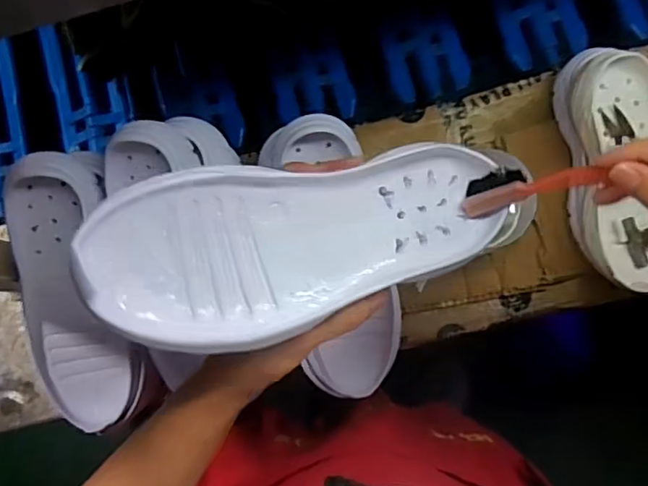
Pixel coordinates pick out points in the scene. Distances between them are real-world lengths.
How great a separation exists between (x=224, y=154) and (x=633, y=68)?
40.3 cm

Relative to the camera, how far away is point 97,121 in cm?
72.3

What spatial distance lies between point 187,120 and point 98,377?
27.2 cm

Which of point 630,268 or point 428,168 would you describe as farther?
point 630,268

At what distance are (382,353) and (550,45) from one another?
42.1cm

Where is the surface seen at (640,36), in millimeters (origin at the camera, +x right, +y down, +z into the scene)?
(374, -245, 709)

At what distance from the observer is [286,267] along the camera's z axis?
0.327 m

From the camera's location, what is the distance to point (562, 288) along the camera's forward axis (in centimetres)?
62.8

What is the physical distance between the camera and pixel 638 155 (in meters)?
0.313

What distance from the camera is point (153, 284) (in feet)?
0.973

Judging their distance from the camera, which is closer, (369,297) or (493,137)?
(369,297)

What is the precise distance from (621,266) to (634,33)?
318 mm

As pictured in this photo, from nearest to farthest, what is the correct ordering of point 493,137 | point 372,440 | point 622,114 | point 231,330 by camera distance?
point 231,330, point 372,440, point 622,114, point 493,137

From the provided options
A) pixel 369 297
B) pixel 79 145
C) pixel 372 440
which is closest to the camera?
pixel 369 297

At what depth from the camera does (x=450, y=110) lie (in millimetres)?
661

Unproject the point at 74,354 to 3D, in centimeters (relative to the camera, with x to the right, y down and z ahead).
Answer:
(-25.2, 11.3, 57.3)

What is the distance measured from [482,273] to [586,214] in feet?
0.375

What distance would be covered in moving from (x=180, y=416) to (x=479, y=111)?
1.549 feet

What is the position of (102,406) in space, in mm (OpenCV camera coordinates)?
(-222, 164, 570)

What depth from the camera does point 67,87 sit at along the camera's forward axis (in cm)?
72.7

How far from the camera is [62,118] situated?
0.726 meters

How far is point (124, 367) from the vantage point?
57.2cm

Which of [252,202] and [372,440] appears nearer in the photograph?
[252,202]
